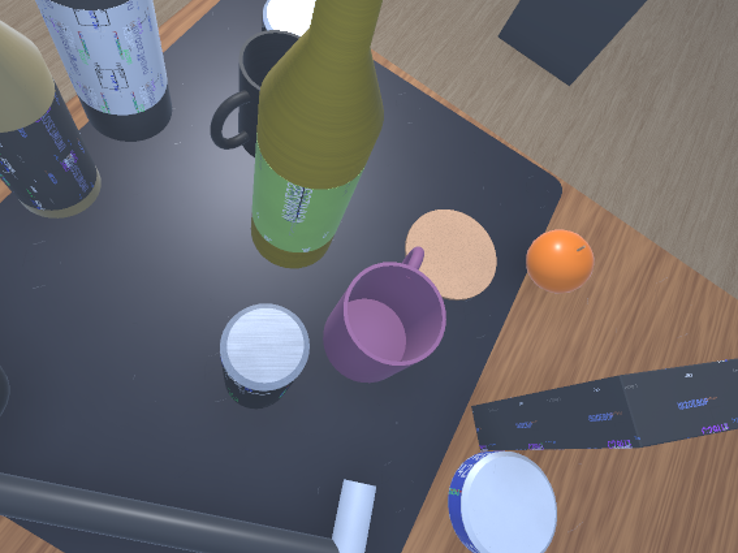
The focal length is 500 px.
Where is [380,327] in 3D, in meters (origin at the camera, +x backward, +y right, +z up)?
(-0.456, 0.010, -0.046)

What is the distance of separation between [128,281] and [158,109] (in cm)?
15.6

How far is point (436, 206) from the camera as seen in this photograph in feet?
1.702

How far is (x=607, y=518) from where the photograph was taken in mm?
454

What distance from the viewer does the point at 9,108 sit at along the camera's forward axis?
0.974 feet

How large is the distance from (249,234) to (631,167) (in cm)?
139.1

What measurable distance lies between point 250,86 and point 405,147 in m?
0.191

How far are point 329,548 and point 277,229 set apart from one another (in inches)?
9.49

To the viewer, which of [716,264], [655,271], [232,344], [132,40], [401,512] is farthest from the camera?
[716,264]

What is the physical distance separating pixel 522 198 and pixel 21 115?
45.4cm

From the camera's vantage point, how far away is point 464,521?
0.392 meters

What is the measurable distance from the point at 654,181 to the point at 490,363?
1304 millimetres

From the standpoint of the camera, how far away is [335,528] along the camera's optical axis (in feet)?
1.252

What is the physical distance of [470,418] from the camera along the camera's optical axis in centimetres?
45.3

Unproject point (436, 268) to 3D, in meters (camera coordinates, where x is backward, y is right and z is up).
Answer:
(-0.490, 0.066, 0.008)

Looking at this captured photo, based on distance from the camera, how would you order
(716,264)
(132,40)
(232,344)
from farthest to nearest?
(716,264), (132,40), (232,344)

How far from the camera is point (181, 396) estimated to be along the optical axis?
15.75 inches

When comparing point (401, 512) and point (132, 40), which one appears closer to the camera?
point (132, 40)

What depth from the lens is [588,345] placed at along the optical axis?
20.04 inches

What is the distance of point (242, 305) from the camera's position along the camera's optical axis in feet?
1.430

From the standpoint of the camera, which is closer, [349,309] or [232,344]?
[232,344]

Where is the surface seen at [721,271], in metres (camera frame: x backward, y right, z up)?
(-1.437, 1.011, 0.015)
